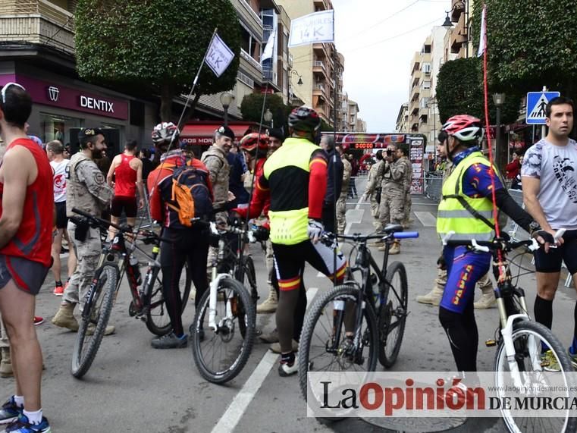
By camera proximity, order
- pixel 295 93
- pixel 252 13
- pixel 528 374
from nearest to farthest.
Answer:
pixel 528 374
pixel 252 13
pixel 295 93

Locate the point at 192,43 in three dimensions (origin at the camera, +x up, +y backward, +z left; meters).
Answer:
(5.22, -18.04, 2.88)

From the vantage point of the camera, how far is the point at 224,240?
466 centimetres

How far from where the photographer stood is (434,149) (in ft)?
227

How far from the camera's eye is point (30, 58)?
15.9m

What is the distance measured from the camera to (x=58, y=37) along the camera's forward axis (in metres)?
17.7

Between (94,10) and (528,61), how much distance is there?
12257mm

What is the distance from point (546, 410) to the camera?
10.2ft

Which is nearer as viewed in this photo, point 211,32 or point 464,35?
point 211,32

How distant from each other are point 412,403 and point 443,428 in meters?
0.38

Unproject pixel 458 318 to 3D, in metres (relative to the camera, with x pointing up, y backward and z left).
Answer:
(-0.61, -3.54, -1.01)

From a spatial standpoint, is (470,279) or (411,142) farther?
(411,142)

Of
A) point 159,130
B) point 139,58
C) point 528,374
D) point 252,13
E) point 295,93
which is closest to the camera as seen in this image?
point 528,374

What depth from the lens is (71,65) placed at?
59.4ft

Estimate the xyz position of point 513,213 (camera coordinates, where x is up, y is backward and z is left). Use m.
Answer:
(0.02, -3.41, -1.29)

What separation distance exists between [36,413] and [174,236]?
6.43 ft

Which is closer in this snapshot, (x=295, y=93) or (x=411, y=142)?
(x=411, y=142)

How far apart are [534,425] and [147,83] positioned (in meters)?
17.3

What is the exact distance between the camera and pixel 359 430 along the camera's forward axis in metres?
3.49

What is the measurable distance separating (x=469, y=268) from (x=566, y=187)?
1.24 metres

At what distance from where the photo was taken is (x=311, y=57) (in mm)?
72595

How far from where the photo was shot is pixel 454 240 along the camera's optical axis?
3622 mm

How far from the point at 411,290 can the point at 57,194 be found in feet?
15.5
